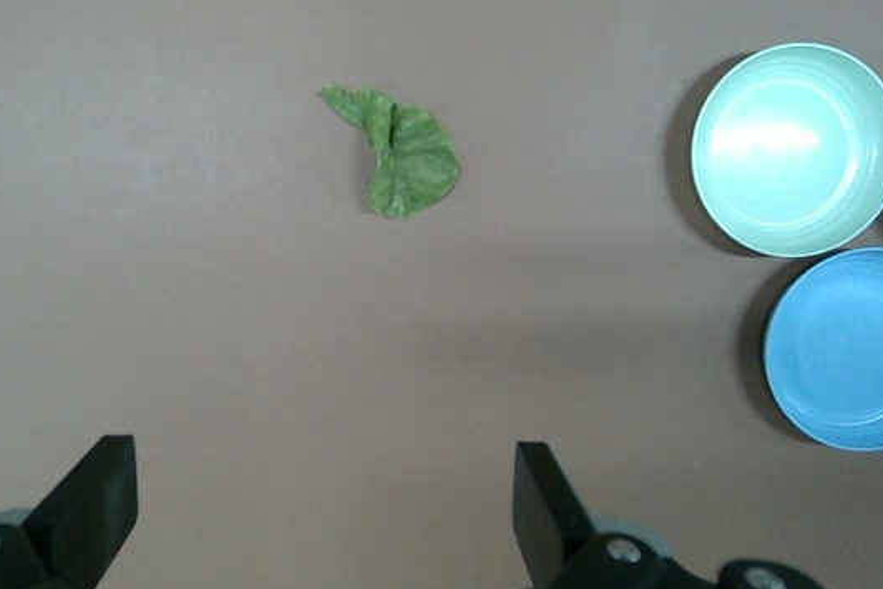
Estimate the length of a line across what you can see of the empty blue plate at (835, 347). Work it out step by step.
True span ≈ 18.5 cm
Edges: (827, 257), (827, 445)
Span in the image = 445 - 257 = 188 px
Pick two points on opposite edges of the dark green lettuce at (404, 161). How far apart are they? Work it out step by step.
True span ≈ 12.2 cm
Edges: (373, 90), (425, 208)
Span in the image = √((425 - 373)² + (208 - 90)²) = 129 px
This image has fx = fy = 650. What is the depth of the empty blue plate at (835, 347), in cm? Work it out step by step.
Distance from the camera = focal length · true span / span in the image = 650 · 18.5 / 188 = 64.0 cm
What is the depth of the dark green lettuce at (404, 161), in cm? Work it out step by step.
Distance from the camera = focal length · true span / span in the image = 650 · 12.2 / 129 = 61.5 cm
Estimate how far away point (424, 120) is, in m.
0.60
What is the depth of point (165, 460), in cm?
62.7
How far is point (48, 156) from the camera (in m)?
0.61
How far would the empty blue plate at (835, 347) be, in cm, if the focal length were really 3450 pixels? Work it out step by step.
Distance from the camera = focal length · true span / span in the image = 3450 · 18.5 / 188 = 339.5 cm
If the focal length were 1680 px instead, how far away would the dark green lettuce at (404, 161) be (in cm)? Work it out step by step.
Distance from the camera = focal length · true span / span in the image = 1680 · 12.2 / 129 = 158.9 cm
